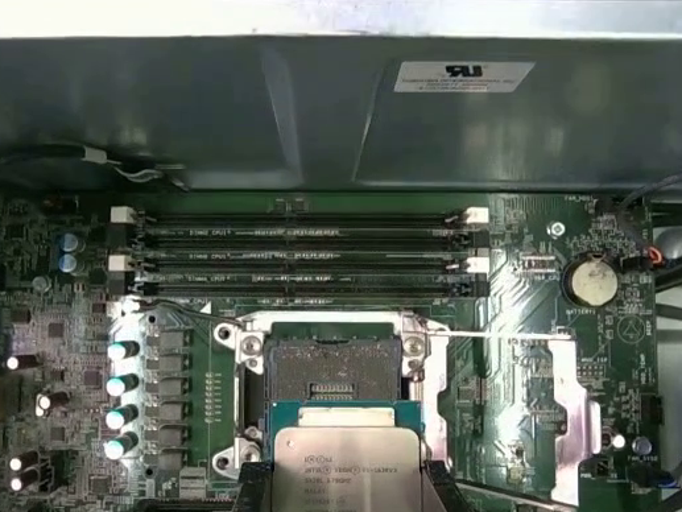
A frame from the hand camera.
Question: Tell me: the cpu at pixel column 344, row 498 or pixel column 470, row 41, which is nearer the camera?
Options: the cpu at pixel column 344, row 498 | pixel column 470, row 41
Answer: pixel column 470, row 41

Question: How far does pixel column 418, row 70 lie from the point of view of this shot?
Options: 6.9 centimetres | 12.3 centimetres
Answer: 12.3 centimetres

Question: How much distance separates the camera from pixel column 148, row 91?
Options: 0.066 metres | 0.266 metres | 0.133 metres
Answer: 0.133 metres

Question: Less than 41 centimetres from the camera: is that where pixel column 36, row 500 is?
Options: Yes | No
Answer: Yes

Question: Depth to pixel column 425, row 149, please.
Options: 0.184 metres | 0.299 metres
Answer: 0.184 metres

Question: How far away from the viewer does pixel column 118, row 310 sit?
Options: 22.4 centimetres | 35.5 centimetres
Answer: 22.4 centimetres

